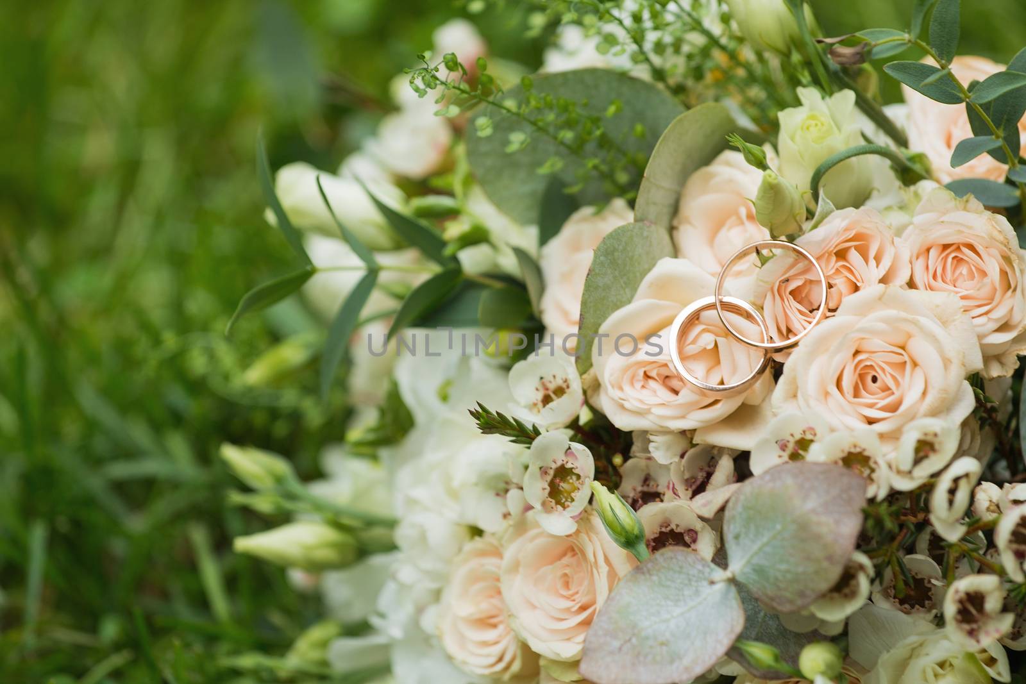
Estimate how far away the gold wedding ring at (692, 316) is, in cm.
64.0
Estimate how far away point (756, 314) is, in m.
0.637
